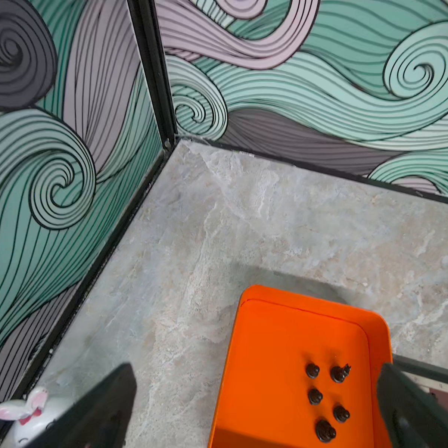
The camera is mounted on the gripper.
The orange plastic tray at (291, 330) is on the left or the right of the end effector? right
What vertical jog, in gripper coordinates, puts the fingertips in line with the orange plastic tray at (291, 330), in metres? 0.181 down
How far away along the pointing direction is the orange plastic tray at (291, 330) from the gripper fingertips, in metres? 0.189
